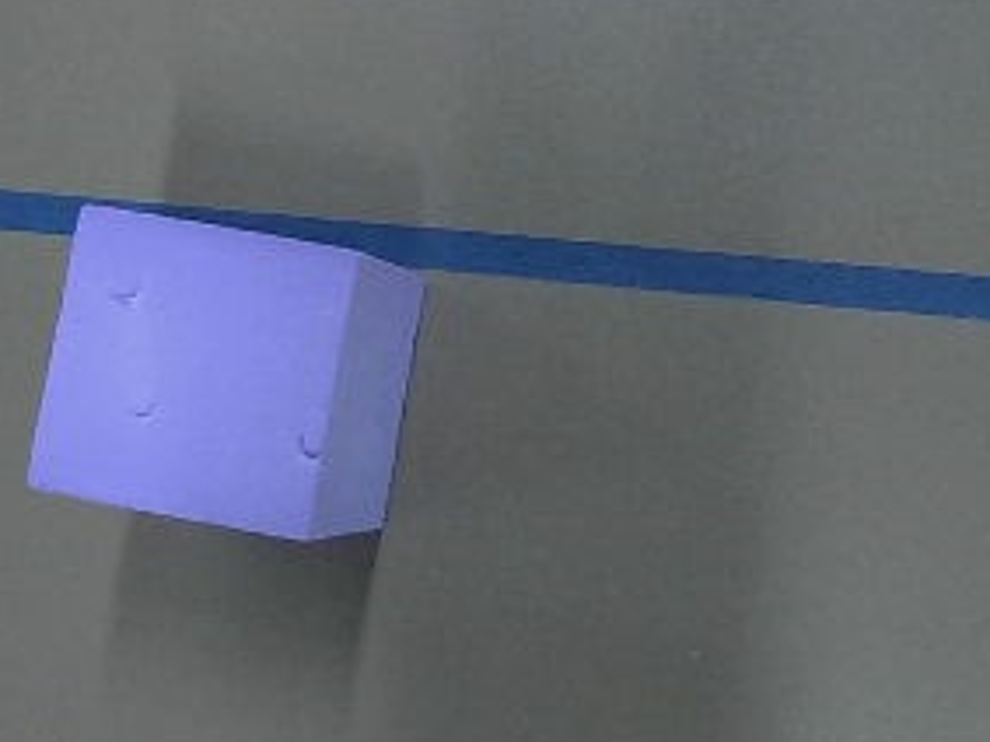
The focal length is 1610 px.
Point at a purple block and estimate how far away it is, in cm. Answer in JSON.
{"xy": [229, 362], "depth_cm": 33.1}
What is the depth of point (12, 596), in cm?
39.5
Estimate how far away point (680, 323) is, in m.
0.381
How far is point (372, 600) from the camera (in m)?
0.385
